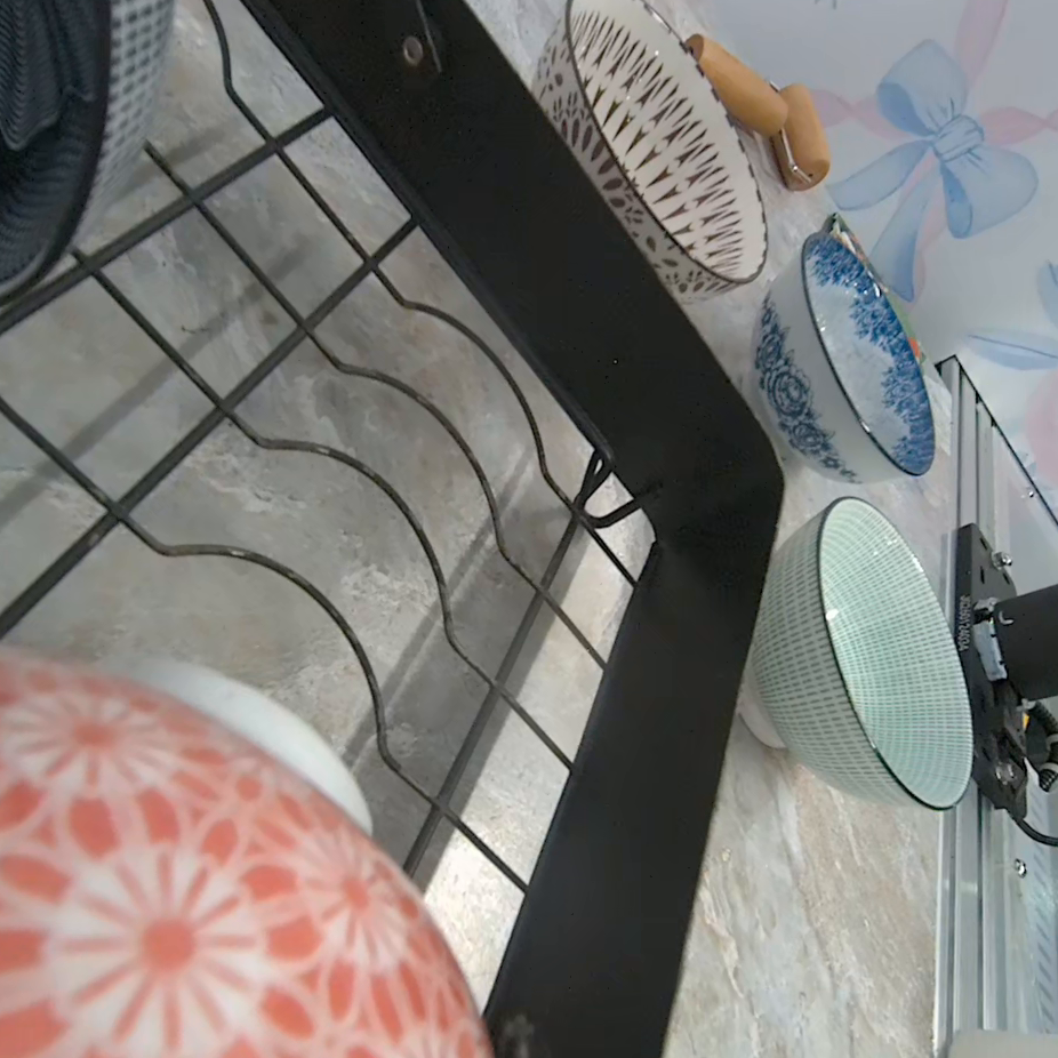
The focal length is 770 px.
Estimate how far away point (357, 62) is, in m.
0.213
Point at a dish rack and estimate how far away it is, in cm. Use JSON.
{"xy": [666, 504], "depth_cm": 26.5}
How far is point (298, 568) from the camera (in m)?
0.190
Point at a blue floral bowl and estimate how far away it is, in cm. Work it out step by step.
Pixel: (803, 366)
Endpoints: (785, 269), (892, 478)
Apparent size = √((892 − 785)² + (478 − 269)²) = 235 px
Actual size ≈ 10.0 cm
Depth = focal length × actual size ÷ apparent size = 770 × 10.0 ÷ 235 = 32.8 cm
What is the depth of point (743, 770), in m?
0.300
